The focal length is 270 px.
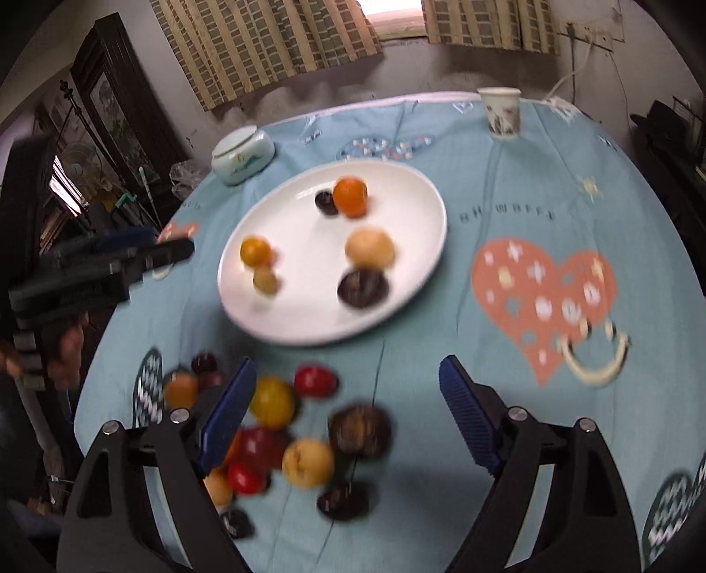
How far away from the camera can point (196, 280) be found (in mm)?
339

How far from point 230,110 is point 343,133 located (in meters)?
1.019

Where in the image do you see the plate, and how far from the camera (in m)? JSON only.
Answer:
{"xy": [238, 308], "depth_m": 0.258}

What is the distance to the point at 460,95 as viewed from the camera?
0.449 metres

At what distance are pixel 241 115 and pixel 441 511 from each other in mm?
1514

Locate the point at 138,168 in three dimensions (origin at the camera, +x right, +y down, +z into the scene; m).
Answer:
(-1.337, -0.758, 1.203)

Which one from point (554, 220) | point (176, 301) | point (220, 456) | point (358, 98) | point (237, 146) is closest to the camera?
point (220, 456)

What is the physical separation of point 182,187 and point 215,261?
3.600 feet

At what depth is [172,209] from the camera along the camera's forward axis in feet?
4.562

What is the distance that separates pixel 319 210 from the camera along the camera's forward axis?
12.48 inches

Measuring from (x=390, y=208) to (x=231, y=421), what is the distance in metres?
0.268

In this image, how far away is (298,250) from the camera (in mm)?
305

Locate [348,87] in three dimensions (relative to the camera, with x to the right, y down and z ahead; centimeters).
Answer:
(-0.4, -82.4, 88.9)

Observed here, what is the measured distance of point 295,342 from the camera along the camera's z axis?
0.673ft

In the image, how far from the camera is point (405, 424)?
0.574 feet

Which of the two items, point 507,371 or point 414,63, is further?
point 414,63

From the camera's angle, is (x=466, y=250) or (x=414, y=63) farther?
(x=414, y=63)

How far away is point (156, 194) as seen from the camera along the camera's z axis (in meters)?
1.340
